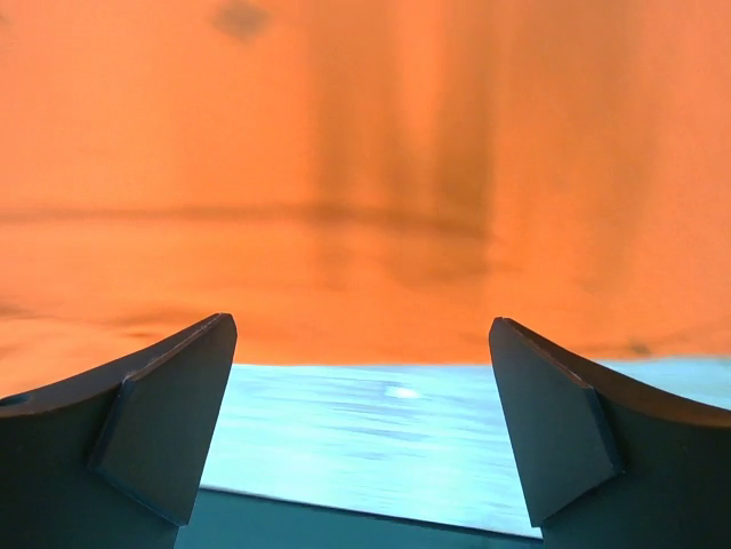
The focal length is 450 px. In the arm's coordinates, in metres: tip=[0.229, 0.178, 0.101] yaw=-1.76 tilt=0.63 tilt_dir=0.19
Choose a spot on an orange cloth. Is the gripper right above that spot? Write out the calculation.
Orange cloth: at (369, 177)
Where the gripper would land: (405, 261)
Error right in the picture ≈ -0.019 m
Error up in the picture ≈ 0.041 m
Picture right, in the arm's axes = (cos(yaw), sin(yaw)) = (cos(-1.76), sin(-1.76)) = (-0.188, -0.982)
Picture up, in the arm's axes = (-sin(yaw), cos(yaw)) = (0.982, -0.188)
Move = error right × picture right + error up × picture up = -0.019 × (-0.188, -0.982) + 0.041 × (0.982, -0.188) = (0.044, 0.011) m
New position = tip + move = (0.229, 0.178) + (0.044, 0.011) = (0.273, 0.189) m
Length of the move = √(0.044² + 0.011²) = 0.045 m
Lined up (within 0.02 m)? 0.045 ≥ 0.02, so no
